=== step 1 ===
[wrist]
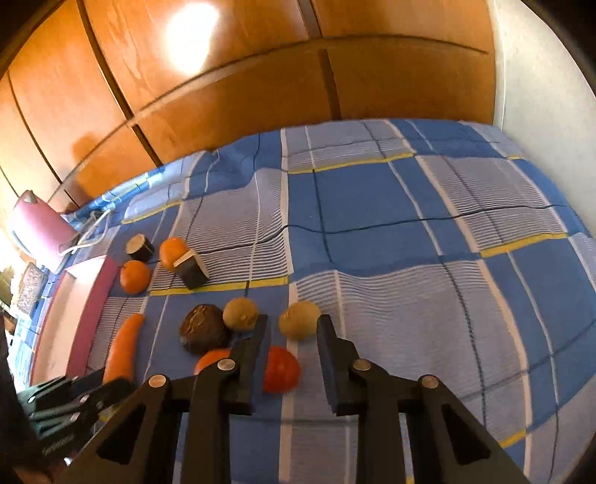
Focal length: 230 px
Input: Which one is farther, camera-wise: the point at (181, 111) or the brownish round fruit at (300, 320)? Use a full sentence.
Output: Measured from the camera, the farther of the point at (181, 111) and the brownish round fruit at (300, 320) is the point at (181, 111).
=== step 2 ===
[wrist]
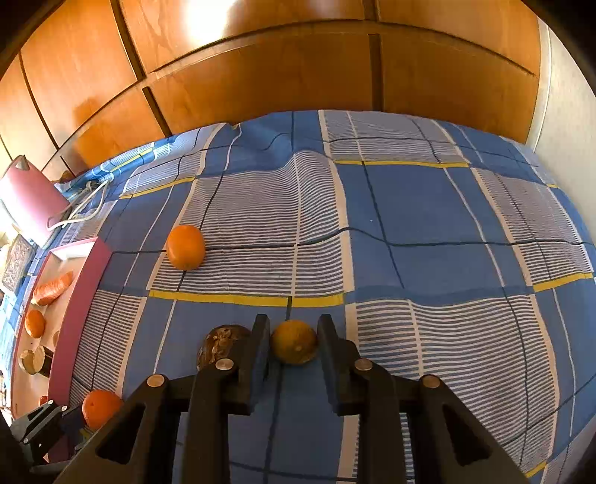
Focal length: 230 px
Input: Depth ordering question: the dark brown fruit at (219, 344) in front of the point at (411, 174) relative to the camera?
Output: Yes
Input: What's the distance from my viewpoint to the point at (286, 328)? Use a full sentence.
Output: The point at (286, 328) has a depth from the camera of 118mm.
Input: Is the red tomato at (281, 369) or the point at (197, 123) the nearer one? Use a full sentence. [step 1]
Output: Of the two, the red tomato at (281, 369) and the point at (197, 123), the one nearest the camera is the red tomato at (281, 369).
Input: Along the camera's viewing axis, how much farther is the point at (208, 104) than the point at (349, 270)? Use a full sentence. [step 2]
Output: The difference in camera distance, the point at (208, 104) minus the point at (349, 270), is 165mm.
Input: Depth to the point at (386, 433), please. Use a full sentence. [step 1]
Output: The point at (386, 433) has a depth from the camera of 43mm.
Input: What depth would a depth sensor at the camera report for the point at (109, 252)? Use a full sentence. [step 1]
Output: Seen from the camera, the point at (109, 252) lies at a depth of 301mm.
